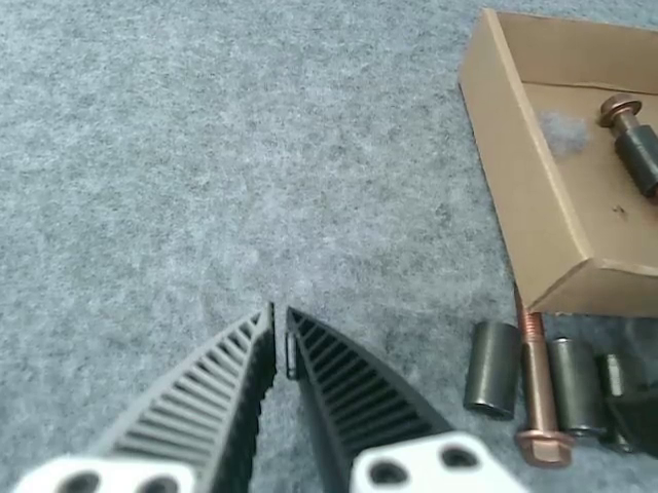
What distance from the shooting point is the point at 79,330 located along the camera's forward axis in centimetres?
16.5

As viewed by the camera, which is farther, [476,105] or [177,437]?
[476,105]

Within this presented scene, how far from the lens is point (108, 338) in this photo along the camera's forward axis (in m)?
0.165

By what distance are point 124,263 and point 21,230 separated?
0.042 metres

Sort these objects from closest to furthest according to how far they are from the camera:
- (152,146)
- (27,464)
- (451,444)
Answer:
(451,444), (27,464), (152,146)

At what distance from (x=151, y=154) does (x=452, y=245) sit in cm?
13.5

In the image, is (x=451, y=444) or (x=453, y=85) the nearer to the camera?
(x=451, y=444)

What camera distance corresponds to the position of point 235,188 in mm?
198

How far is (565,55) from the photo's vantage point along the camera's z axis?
248mm

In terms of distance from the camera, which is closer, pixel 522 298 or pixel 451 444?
pixel 451 444

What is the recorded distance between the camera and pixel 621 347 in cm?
18.1

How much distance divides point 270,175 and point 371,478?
14.9 centimetres

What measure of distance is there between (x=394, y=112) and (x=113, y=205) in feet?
0.454

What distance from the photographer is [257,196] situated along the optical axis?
0.648 ft

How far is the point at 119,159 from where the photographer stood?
199 mm

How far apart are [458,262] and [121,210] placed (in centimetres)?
13.9

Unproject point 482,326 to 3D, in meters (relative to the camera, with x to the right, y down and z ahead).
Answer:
(0.060, 0.030, 0.172)

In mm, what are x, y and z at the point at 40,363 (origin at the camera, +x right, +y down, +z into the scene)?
(-95, 40, 159)

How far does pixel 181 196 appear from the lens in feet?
0.633

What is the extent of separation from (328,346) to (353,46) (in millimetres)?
196

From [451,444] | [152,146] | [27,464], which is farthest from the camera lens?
[152,146]

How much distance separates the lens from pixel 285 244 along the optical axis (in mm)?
189

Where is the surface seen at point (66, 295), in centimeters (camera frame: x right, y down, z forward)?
(-9.2, 1.8, 17.0)
